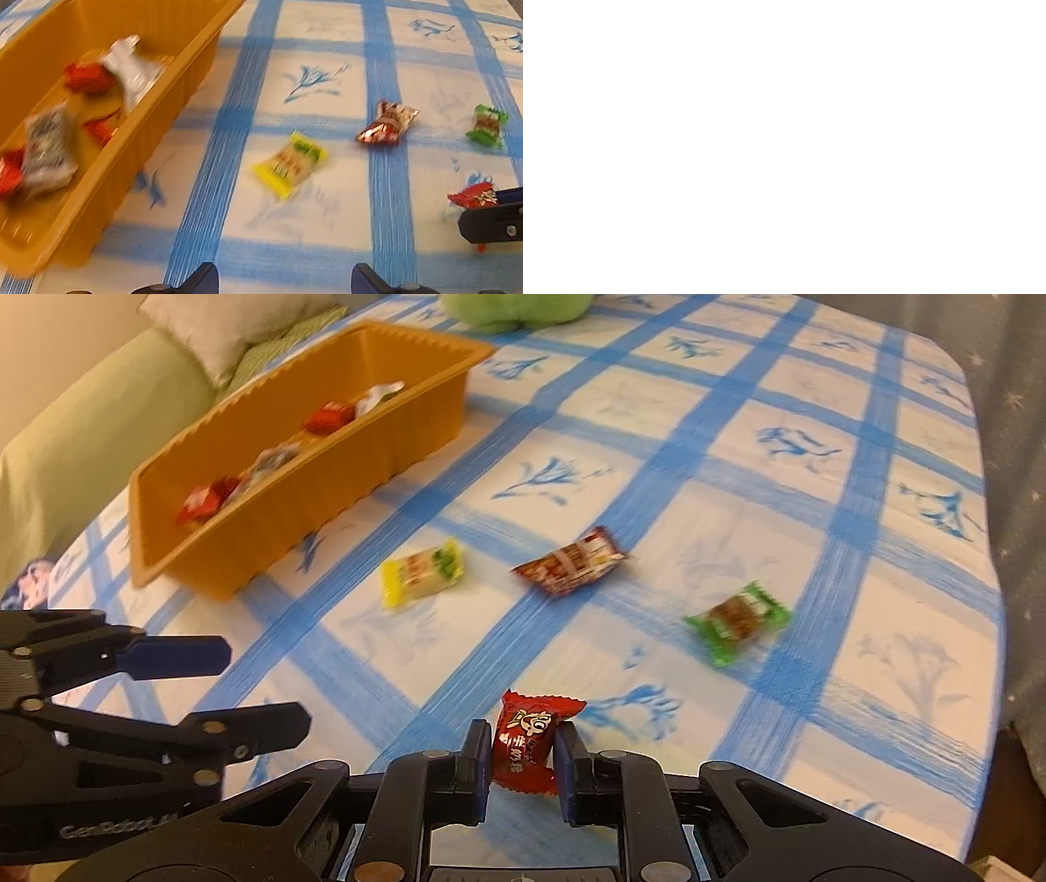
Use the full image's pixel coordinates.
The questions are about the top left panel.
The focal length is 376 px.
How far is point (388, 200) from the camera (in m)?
0.233
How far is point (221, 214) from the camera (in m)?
0.229
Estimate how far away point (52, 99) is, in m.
0.305
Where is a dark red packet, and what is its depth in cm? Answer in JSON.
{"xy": [387, 123], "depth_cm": 25.4}
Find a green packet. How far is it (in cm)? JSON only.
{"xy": [487, 125], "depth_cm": 25.4}
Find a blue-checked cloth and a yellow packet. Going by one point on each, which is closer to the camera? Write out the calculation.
Blue-checked cloth: at (321, 27), depth ≈ 35.9 cm
Yellow packet: at (290, 164), depth ≈ 23.9 cm
Depths: 23.9 < 35.9
Closer to the camera: yellow packet
